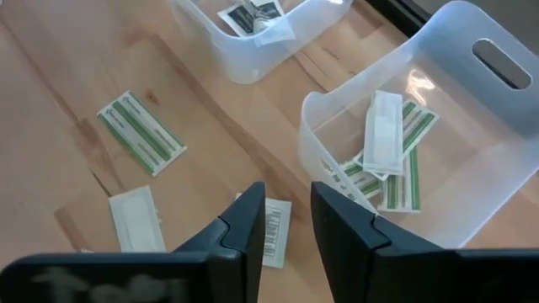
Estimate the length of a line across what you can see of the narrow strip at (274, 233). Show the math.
True size ≈ 5.8 cm
Endpoints: (271, 267), (279, 199)
Apparent size = √((279 - 271)² + (267 - 199)²) = 68 px
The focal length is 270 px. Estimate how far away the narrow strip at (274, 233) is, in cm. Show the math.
Depth = focal length · true size / apparent size = 270 · 5.8 / 68 = 23.0 cm
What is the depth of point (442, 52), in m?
0.28
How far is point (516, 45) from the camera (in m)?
0.23
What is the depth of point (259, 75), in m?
0.28
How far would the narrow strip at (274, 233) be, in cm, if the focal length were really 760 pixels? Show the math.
Depth = focal length · true size / apparent size = 760 · 5.8 / 68 = 64.8 cm
